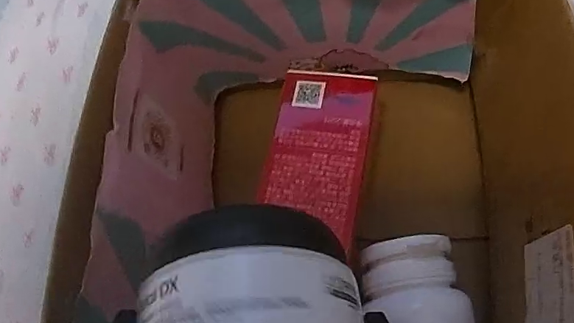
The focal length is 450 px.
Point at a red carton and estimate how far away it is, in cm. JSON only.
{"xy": [314, 168], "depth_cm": 17.6}
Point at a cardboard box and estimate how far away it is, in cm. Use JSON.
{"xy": [498, 161], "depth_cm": 16.9}
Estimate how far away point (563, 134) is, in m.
0.114
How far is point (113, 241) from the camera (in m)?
0.149
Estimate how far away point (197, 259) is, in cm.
8.7
